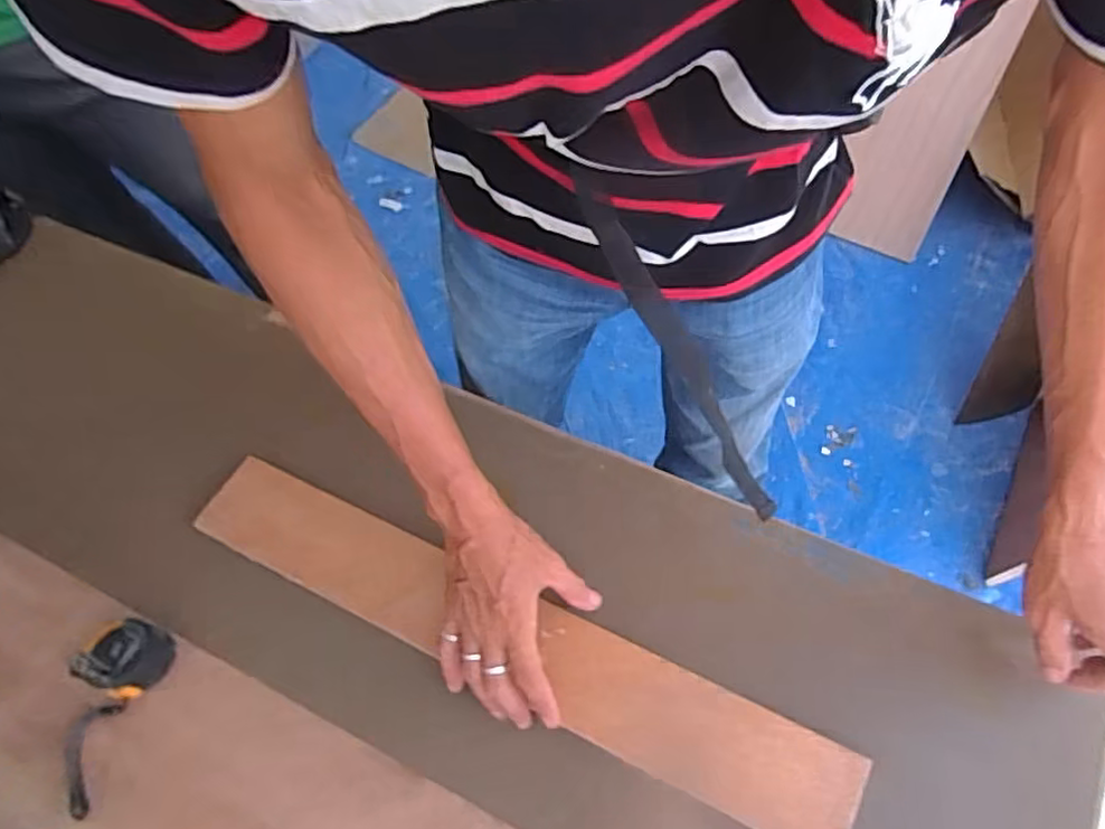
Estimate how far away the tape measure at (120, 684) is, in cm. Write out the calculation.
Edges: (171, 635), (69, 813)
True size ≈ 16.4 cm
Size in pixels = sqrt((171 - 69)^2 + (813 - 635)^2) = 205 px
Focal length ≈ 700 px
Depth = focal length * true size / size in pixels = 700 * 16.4 / 205 = 56.0 cm
